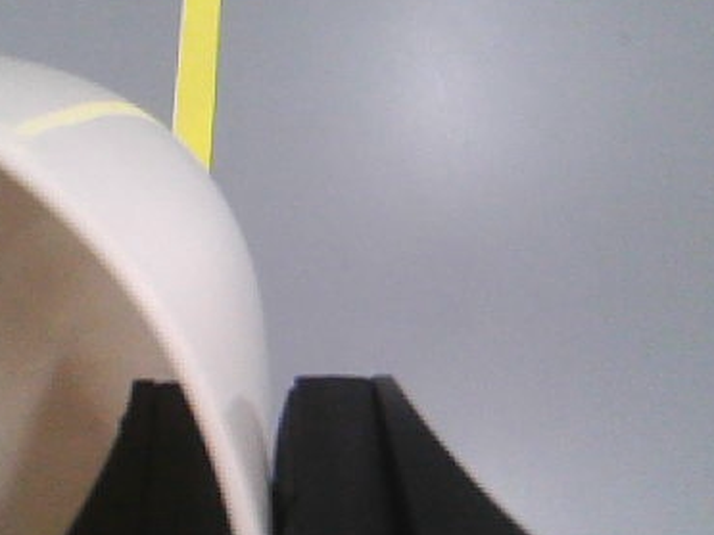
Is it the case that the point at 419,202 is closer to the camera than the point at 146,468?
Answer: no
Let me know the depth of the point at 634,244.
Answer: 118.5 centimeters
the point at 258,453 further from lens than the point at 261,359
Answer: no
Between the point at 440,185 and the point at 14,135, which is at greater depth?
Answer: the point at 440,185
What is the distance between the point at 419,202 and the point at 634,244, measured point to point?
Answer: 25.9 centimeters
